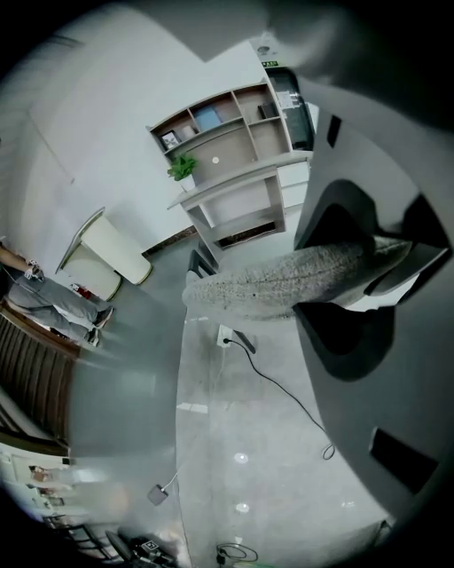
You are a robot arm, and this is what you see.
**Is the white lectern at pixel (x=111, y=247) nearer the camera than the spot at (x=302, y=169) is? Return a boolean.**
false

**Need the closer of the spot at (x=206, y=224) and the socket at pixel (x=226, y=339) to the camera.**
the socket at pixel (x=226, y=339)

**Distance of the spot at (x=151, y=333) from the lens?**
around 80.4 cm

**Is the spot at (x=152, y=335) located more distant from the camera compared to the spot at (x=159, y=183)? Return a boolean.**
false

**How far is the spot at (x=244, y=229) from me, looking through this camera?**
around 113.5 cm

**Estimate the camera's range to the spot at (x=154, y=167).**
around 81.2 cm

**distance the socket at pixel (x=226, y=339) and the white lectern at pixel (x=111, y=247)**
around 120.6 cm

